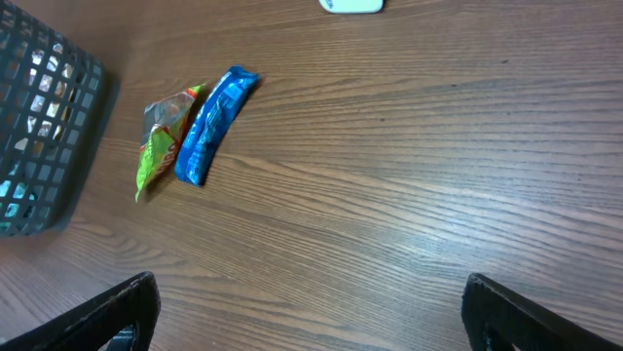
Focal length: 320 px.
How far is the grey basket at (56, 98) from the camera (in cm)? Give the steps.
Physical span ~ 34.9 cm
Edges: (57, 32), (57, 225)
Span in the image = 225 - 32 = 193 px
Depth = focal length * physical span / span in the image = 320 * 34.9 / 193 = 57.9 cm
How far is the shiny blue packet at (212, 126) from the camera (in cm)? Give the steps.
Physical span ~ 19.0 cm
Edges: (183, 181), (243, 68)
Span in the image = sqrt((243 - 183)**2 + (181 - 68)**2) = 128 px
Depth = focal length * physical span / span in the image = 320 * 19.0 / 128 = 47.5 cm
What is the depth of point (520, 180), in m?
0.294
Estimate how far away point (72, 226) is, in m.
0.602
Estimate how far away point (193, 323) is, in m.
0.423
